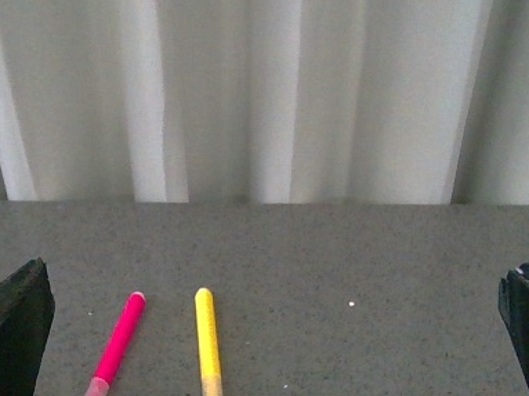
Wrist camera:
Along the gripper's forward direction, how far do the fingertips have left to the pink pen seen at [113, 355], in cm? 22.4 centimetres
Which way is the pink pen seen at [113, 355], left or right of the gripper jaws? Left
